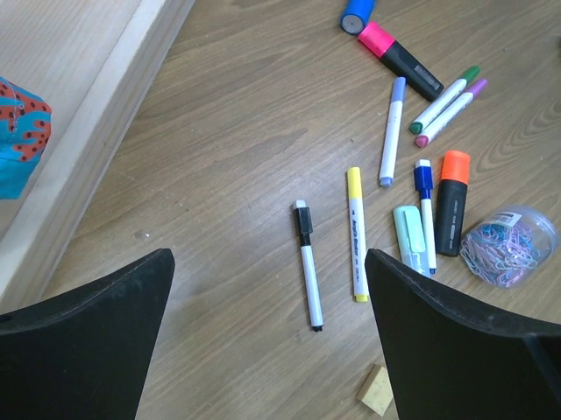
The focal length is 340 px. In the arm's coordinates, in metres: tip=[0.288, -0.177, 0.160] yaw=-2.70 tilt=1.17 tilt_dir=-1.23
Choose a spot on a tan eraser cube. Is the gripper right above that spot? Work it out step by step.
Tan eraser cube: pixel (377, 394)
Going straight down, the gripper lands at: (238, 284)
Error right in the image ~ 0.113 m
Error up in the image ~ -0.087 m
Image right, in the arm's axes = (cos(yaw), sin(yaw)) = (cos(-2.70), sin(-2.70)) = (-0.904, -0.427)
Image up, in the arm's axes = (-sin(yaw), cos(yaw)) = (0.427, -0.904)
Move = error right * image right + error up * image up = 0.113 * (-0.904, -0.427) + (-0.087) * (0.427, -0.904) = (-0.139, 0.030) m
Target = tip + move = (0.288, -0.177) + (-0.139, 0.030) = (0.149, -0.147) m
Length of the move = sqrt((-0.139)**2 + 0.030**2) = 0.142 m
Lined up (within 0.02 m)? 0.142 >= 0.02, so no
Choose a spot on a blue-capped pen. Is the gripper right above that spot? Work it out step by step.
Blue-capped pen: pixel (423, 172)
Going straight down, the gripper lands at: (238, 284)
Error right in the image ~ 0.175 m
Error up in the image ~ 0.108 m
Image right, in the arm's axes = (cos(yaw), sin(yaw)) = (cos(-2.70), sin(-2.70)) = (-0.904, -0.427)
Image up, in the arm's axes = (-sin(yaw), cos(yaw)) = (0.427, -0.904)
Move = error right * image right + error up * image up = 0.175 * (-0.904, -0.427) + 0.108 * (0.427, -0.904) = (-0.112, -0.172) m
Target = tip + move = (0.288, -0.177) + (-0.112, -0.172) = (0.176, -0.349) m
Length of the move = sqrt((-0.112)**2 + (-0.172)**2) = 0.205 m
Lined up (within 0.02 m)? 0.205 >= 0.02, so no
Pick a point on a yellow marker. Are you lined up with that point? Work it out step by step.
Yellow marker: pixel (353, 174)
Going straight down, the gripper lands at: (238, 284)
Error right in the image ~ 0.103 m
Error up in the image ~ 0.101 m
Image right, in the arm's axes = (cos(yaw), sin(yaw)) = (cos(-2.70), sin(-2.70)) = (-0.904, -0.427)
Image up, in the arm's axes = (-sin(yaw), cos(yaw)) = (0.427, -0.904)
Move = error right * image right + error up * image up = 0.103 * (-0.904, -0.427) + 0.101 * (0.427, -0.904) = (-0.050, -0.135) m
Target = tip + move = (0.288, -0.177) + (-0.050, -0.135) = (0.238, -0.312) m
Length of the move = sqrt((-0.050)**2 + (-0.135)**2) = 0.144 m
Lined up (within 0.02 m)? 0.144 >= 0.02, so no
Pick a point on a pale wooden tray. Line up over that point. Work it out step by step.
Pale wooden tray: pixel (90, 56)
Going straight down, the gripper lands at: (238, 284)
Error right in the image ~ -0.137 m
Error up in the image ~ 0.193 m
Image right, in the arm's axes = (cos(yaw), sin(yaw)) = (cos(-2.70), sin(-2.70)) = (-0.904, -0.427)
Image up, in the arm's axes = (-sin(yaw), cos(yaw)) = (0.427, -0.904)
Move = error right * image right + error up * image up = -0.137 * (-0.904, -0.427) + 0.193 * (0.427, -0.904) = (0.206, -0.116) m
Target = tip + move = (0.288, -0.177) + (0.206, -0.116) = (0.494, -0.293) m
Length of the move = sqrt(0.206**2 + (-0.116)**2) = 0.236 m
Lined up already (within 0.02 m)? 0.236 >= 0.02, so no
